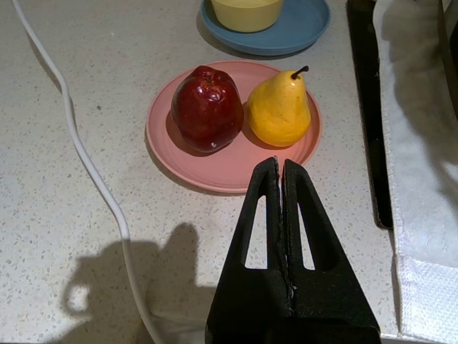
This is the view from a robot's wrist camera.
Q1. Seen from the camera, which is farther off, the bowl at pixel (246, 15) or the yellow pear at pixel (277, 101)? Answer in JSON.
A1. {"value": "bowl"}

Q2. How wide is the yellow pear at pixel (277, 101), for grasping purposes in inches? Answer in JSON.
A2. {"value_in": 2.5}

Q3. How far away from the viewer does the pink plate at pixel (217, 171) sit in inches? Answer in JSON.
A3. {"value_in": 14.2}

